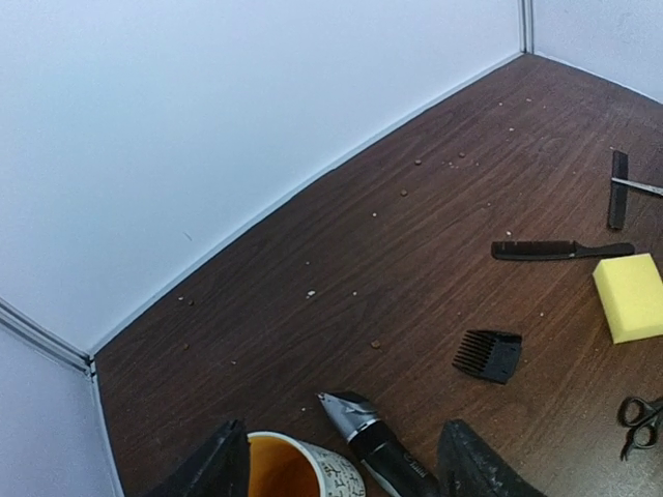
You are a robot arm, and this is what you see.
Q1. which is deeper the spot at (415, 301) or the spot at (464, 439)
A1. the spot at (415, 301)

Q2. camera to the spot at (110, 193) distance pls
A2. 401 millimetres

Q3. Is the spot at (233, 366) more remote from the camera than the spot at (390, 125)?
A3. nope

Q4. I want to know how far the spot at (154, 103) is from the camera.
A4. 377 millimetres

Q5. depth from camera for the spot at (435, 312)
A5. 362 millimetres

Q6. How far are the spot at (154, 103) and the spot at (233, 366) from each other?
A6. 349 millimetres

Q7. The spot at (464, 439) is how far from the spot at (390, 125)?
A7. 597 millimetres

